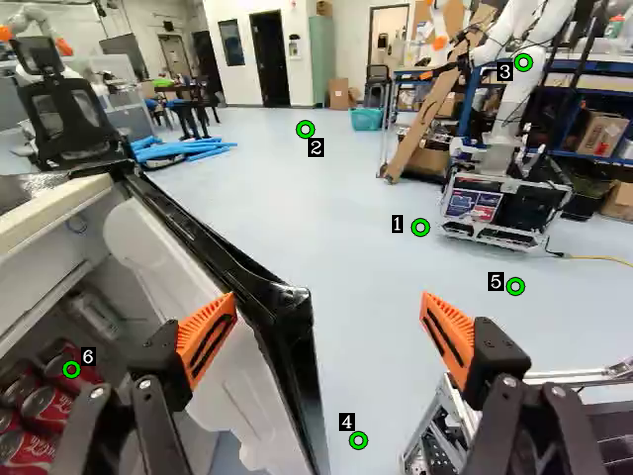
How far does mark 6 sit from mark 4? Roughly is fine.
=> I'd say 75 centimeters.
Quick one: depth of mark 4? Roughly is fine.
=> 72 centimeters.
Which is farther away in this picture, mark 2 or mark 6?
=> The more distant is mark 2.
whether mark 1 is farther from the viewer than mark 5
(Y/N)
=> Y
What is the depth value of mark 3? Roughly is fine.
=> Mark 3 sits about 108 centimeters away.
